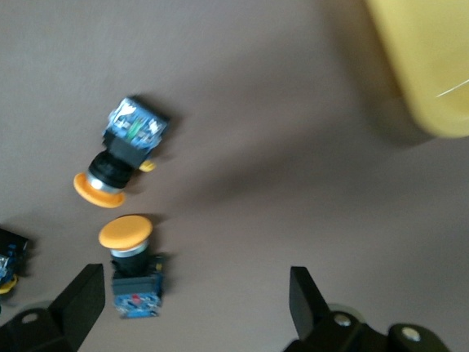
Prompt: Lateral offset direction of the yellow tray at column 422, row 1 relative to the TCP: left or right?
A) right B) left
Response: A) right

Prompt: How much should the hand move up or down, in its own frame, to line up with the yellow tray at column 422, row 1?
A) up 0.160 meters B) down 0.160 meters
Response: A) up 0.160 meters

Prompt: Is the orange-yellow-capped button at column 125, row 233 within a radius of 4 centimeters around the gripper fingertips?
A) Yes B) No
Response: B) No

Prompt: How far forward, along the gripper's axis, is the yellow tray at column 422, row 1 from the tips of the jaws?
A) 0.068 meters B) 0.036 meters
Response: A) 0.068 meters

